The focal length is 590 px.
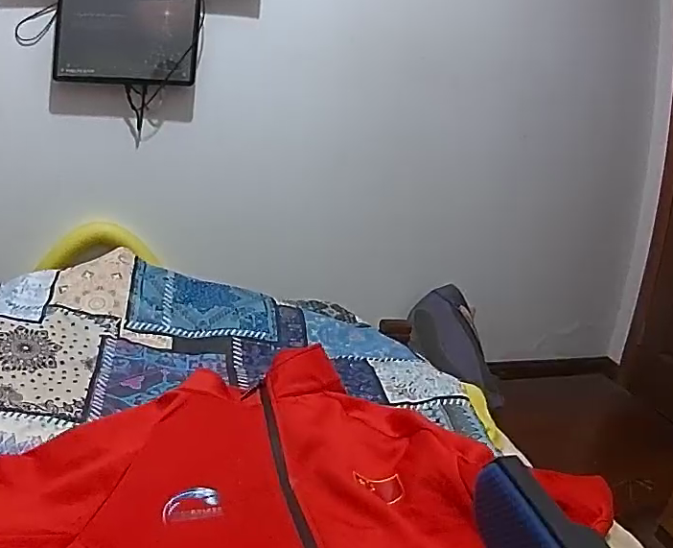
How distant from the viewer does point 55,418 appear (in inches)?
26.17

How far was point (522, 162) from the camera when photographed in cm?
205.9

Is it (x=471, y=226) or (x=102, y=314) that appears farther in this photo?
(x=471, y=226)

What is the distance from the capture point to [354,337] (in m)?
1.05

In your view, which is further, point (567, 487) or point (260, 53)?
point (260, 53)

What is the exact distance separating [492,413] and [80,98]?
1612 mm

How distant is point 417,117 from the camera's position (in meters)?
1.88

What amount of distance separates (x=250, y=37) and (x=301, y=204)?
1.769 ft

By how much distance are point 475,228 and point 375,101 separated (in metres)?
0.59

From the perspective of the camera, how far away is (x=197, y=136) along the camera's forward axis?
5.498 feet

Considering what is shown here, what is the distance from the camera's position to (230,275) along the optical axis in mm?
1832

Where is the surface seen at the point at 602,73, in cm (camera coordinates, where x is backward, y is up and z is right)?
(-208.1, 78.1, 108.2)

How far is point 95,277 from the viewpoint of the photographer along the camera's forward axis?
958mm

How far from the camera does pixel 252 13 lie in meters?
1.62

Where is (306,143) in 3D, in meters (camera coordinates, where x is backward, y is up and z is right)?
(-1.786, 0.401, -0.086)

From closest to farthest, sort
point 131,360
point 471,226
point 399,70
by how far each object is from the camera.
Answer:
point 131,360 < point 399,70 < point 471,226

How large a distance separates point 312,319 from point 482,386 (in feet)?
3.26

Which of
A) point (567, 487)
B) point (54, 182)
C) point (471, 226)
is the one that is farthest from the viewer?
point (471, 226)

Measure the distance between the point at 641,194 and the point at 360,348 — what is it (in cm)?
191.7

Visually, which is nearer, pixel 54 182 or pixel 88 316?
pixel 88 316

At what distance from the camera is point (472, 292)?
2.14 metres

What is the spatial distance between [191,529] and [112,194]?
1.34 m

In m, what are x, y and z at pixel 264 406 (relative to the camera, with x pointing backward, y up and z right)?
(-0.672, -0.154, -0.082)
